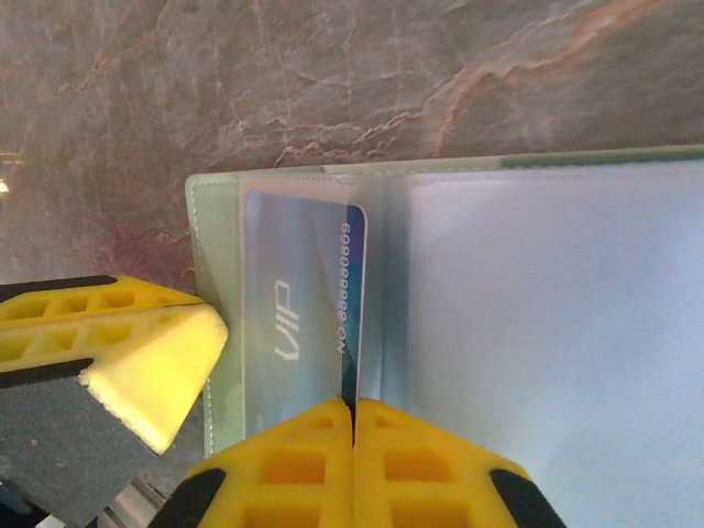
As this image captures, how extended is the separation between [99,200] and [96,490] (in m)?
0.130

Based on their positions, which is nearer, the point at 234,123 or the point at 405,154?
the point at 405,154

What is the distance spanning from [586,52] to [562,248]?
0.035 m

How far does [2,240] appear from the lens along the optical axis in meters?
0.290

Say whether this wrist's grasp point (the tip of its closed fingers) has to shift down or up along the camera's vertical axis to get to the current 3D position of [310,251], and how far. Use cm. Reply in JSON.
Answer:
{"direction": "up", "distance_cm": 3.7}

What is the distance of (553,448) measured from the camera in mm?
84

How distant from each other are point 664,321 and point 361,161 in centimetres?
7.1

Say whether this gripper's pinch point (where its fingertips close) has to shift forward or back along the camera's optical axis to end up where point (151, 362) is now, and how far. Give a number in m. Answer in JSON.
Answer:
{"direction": "forward", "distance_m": 0.020}

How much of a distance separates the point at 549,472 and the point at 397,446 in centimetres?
3.7

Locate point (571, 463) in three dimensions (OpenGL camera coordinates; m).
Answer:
(0.042, -0.039, -0.083)

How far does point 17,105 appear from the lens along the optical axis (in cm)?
24.9

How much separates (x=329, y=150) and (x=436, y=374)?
0.205 ft

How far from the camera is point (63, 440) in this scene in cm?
10.6

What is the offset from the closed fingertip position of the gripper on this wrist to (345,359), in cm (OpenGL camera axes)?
(-0.3, 1.3, -0.4)

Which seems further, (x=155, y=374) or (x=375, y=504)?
(x=155, y=374)

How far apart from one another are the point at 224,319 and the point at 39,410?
0.055 metres

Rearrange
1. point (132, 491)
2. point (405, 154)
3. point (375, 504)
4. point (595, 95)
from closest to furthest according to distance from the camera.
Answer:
point (375, 504) → point (595, 95) → point (405, 154) → point (132, 491)

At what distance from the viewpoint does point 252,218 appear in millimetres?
122

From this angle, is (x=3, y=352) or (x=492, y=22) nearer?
(x=492, y=22)

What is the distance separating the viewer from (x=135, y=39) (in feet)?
0.544

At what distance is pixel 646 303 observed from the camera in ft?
0.235

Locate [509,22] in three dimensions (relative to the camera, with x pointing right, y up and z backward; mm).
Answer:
(30, 47, -84)

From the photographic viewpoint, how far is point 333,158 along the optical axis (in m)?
0.113

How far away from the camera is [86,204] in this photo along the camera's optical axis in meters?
0.206

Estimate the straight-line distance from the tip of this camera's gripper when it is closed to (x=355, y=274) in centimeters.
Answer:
3.2

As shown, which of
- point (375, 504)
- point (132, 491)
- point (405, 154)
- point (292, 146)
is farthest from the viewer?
point (132, 491)

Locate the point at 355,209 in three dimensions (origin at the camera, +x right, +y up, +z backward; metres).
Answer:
(0.000, 0.011, -0.093)
